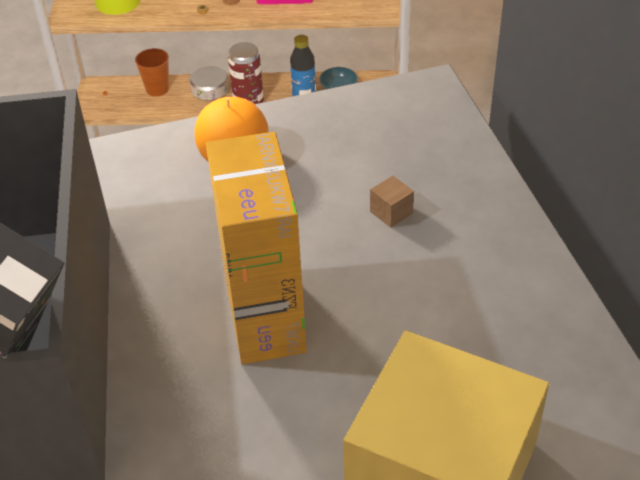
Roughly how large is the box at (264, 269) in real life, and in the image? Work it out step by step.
Actual span ≈ 19.9 cm
Edge pixels: (245, 136), (277, 357)
Span in the image = √((277 − 245)² + (357 − 136)²) = 223 px
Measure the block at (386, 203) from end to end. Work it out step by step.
Actual span ≈ 4.6 cm
Edge pixels: (372, 213), (410, 189)
Span in the image = √((410 − 372)² + (213 − 189)²) = 45 px
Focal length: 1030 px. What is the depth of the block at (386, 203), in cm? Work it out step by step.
Depth = focal length × actual span / span in the image = 1030 × 4.6 / 45 = 105.3 cm
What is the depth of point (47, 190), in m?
0.98
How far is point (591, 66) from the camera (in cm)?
100.5
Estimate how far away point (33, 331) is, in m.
0.78
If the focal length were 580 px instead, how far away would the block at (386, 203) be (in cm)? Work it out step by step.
Depth = focal length × actual span / span in the image = 580 × 4.6 / 45 = 59.3 cm
